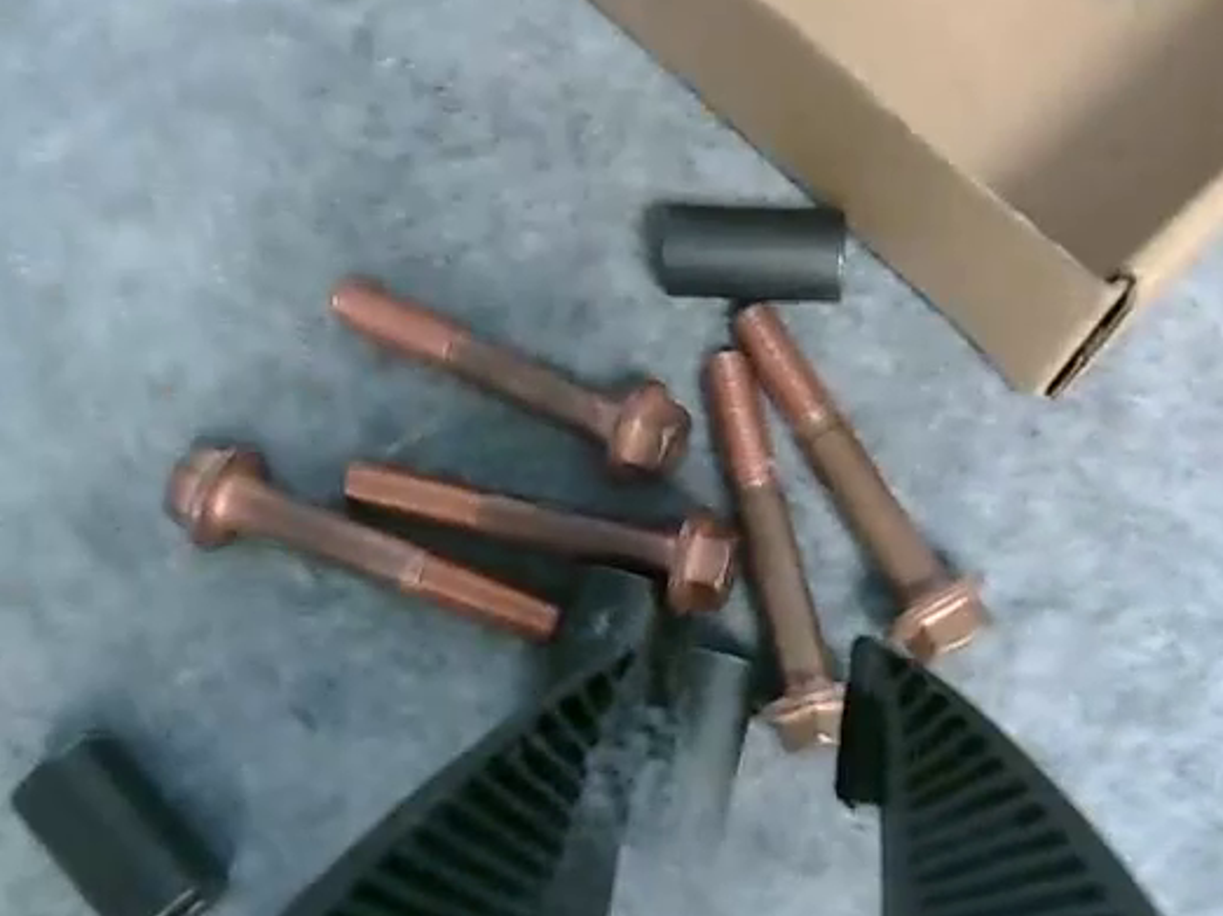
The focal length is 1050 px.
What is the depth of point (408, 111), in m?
0.218
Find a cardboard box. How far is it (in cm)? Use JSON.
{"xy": [1039, 97], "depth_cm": 21.5}
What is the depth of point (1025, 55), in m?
0.217
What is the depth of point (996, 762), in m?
0.103
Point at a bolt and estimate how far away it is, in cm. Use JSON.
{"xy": [643, 425], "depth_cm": 18.6}
